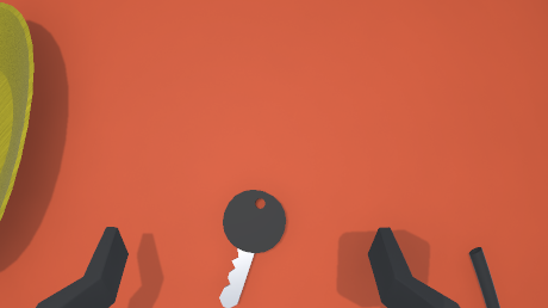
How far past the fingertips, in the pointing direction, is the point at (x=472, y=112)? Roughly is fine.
Around 0.04 m

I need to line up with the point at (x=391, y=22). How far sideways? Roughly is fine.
Right: 0.07 m

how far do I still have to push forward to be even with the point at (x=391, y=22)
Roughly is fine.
Around 0.07 m

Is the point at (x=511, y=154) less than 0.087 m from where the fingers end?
No

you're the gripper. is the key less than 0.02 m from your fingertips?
Yes

